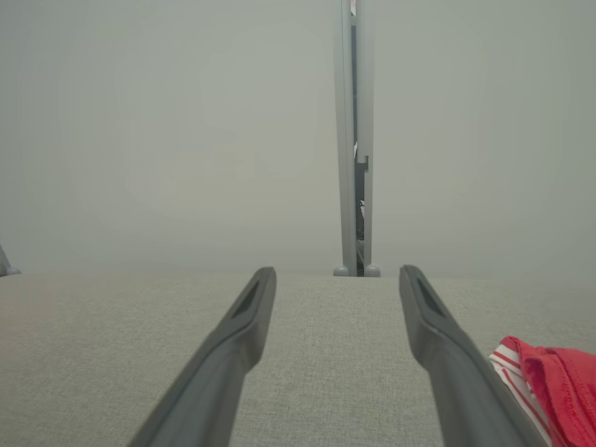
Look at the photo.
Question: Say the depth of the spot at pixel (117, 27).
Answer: 0.654 meters

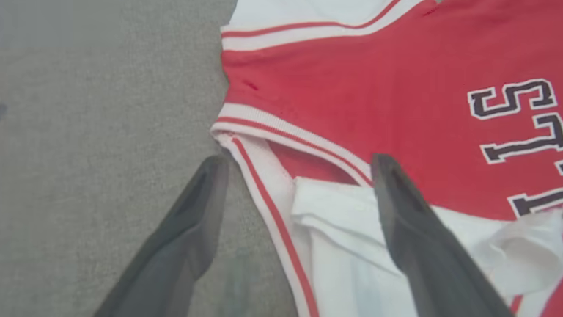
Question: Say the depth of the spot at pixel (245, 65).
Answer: 0.203 meters

